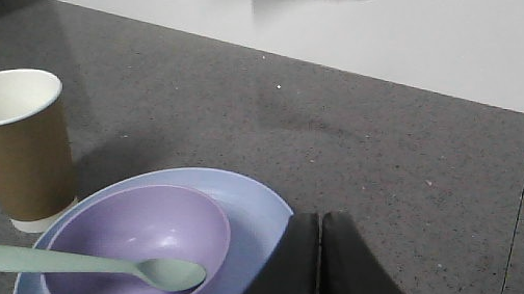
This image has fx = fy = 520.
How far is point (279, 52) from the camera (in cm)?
76.7
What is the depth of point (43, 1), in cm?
91.9
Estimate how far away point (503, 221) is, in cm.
49.2
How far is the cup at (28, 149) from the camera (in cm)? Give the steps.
Physical span ≈ 14.4 cm
Endpoints: (20, 68), (38, 231)
Span in the image = √((38 - 20)² + (231 - 68)²) = 164 px
Distance = focal length · physical span / span in the image = 520 · 14.4 / 164 = 45.7 cm
